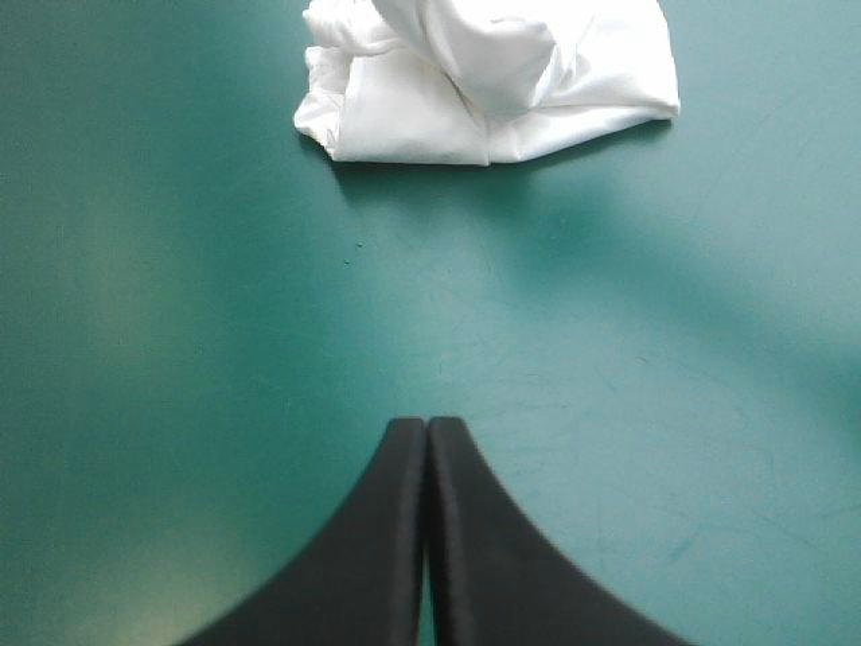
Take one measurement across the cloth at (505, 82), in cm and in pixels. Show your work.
Real size ≈ 23.4 cm
Opposite edges: (310, 82), (676, 82)
Apparent size = 676 - 310 = 366 px
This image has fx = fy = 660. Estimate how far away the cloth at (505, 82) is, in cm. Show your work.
Depth = focal length × real size / apparent size = 660 × 23.4 / 366 = 42.2 cm
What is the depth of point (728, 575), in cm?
32.0
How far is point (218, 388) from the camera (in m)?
0.374
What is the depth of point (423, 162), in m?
0.417
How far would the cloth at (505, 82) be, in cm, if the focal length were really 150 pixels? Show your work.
Depth = focal length × real size / apparent size = 150 × 23.4 / 366 = 9.6 cm
